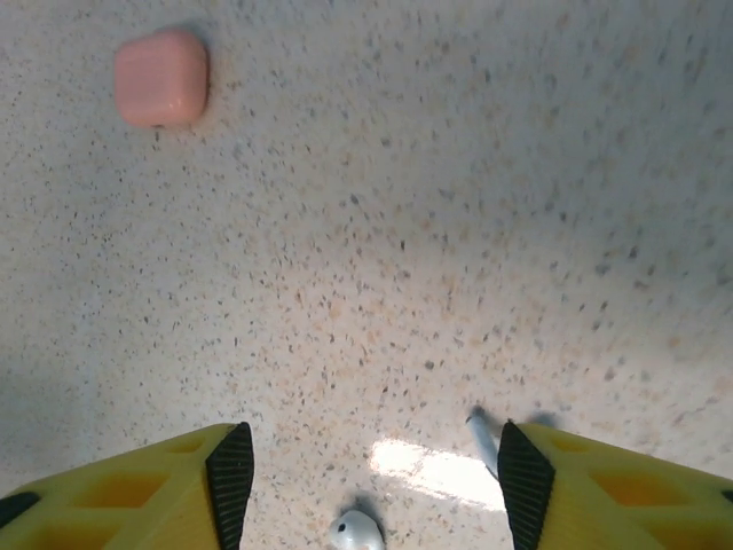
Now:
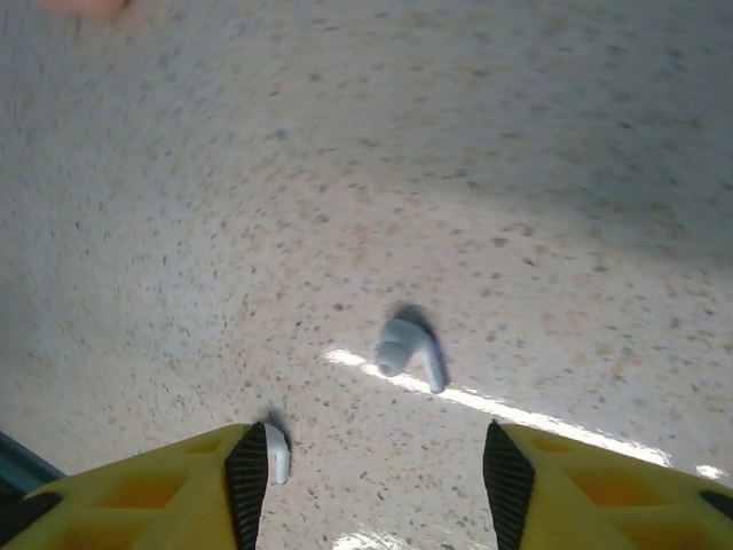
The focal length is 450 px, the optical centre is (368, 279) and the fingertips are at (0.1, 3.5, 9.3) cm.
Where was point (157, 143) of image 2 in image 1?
[229, 227]
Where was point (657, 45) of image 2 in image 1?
out of view
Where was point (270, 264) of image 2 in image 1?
[351, 329]
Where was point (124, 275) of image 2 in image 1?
[192, 364]
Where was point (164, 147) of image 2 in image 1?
[236, 229]
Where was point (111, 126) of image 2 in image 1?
[184, 219]
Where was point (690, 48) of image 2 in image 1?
out of view
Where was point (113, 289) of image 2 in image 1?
[181, 380]
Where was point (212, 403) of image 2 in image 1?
[289, 496]
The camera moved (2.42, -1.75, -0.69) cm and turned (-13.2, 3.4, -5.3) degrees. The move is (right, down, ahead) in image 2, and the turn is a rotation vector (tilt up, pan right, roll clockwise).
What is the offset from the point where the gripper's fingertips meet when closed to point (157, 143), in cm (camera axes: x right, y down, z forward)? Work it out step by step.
Match in image 1: (229, 227)
Lens distortion: small
With the camera's turn undone = (229, 227) rotated by (13.2, -3.4, 5.3) degrees = (201, 99)
Shift in x = 201 - 157 = 44 px
Pixels from centre = 201 - 368 = -167 px
Depth = (focal length * move right - pixels from centre * move ahead) / shift = (450 * 2.42 - (-167) * (-0.69)) / 44 = (1089 - 115.23) / 44 = 973.77 / 44 = 22.1 cm
Right of the camera = (x - centre x) * depth / focal length = (157 - 368) * 22.1 / 450 = -10.4 cm
Down from the camera = (y - centre y) * depth / focal length = (143 - 279) * 22.1 / 450 = -6.7 cm
From the fingertips = (right, down, depth) - fingertips = (-10.4, -6.7, 22.1) - (0.1, 3.5, 9.3) = (-10.5, -10.2, 12.8) cm
Between the fingers? no
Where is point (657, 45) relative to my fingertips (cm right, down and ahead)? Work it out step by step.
Match in image 1: out of view, so can't triangulate
Depth by eye: about 12.1 cm
Right of the camera: about 7.9 cm
Down from the camera: about -6.4 cm
From the fingertips = (right, down, depth) - fingertips = (7.9, -6.4, 12.1) - (0.1, 3.5, 9.3) = (7.8, -9.9, 2.8) cm
Between the fingers? no
